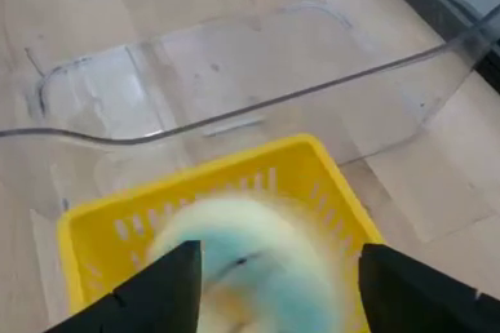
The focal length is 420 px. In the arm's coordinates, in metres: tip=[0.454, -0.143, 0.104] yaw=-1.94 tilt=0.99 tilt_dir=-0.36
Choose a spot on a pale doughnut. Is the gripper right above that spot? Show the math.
Pale doughnut: pixel (250, 289)
Where the gripper would land: (272, 306)
Error right in the picture ≈ -0.007 m
Error up in the picture ≈ 0.005 m
Picture right, in the arm's axes = (cos(yaw), sin(yaw)) = (cos(-1.94), sin(-1.94)) = (-0.361, -0.933)
Picture up, in the arm's axes = (-sin(yaw), cos(yaw)) = (0.933, -0.361)
Move = error right × picture right + error up × picture up = -0.007 × (-0.361, -0.933) + 0.005 × (0.933, -0.361) = (0.007, 0.005) m
Goal = tip + move = (0.454, -0.143) + (0.007, 0.005) = (0.461, -0.138) m
Distance to move = √(0.007² + 0.005²) = 0.009 m
Lined up (within 0.02 m)? 0.009 < 0.02, so yes
